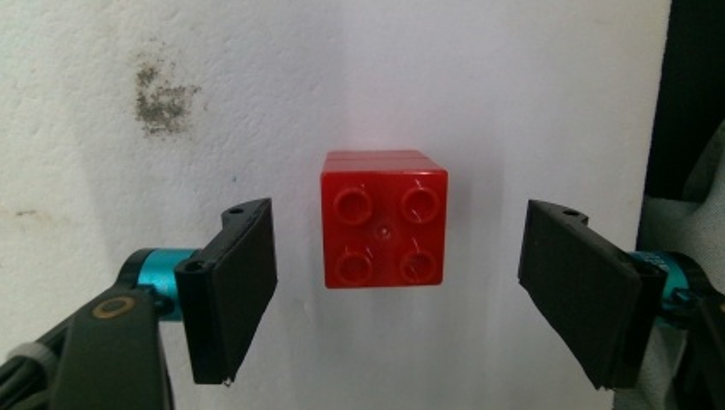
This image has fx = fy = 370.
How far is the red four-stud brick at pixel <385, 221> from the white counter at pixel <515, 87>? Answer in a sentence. A string stretched from the red four-stud brick at pixel <385, 221> to the white counter at pixel <515, 87> would measure 7 cm.
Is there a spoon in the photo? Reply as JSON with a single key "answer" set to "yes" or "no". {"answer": "no"}
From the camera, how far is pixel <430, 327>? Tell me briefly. Pixel <430, 327> lies at roughly 14 cm from the camera.
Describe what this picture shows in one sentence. A red toy building brick with four studs sits on a marked white surface between the two black jaws of an open gripper.
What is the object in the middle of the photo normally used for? It is normally joined with similar pieces to build things in play.
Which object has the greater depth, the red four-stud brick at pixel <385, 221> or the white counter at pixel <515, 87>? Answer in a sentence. Of the red four-stud brick at pixel <385, 221> and the white counter at pixel <515, 87>, the one sitting further away is the white counter.
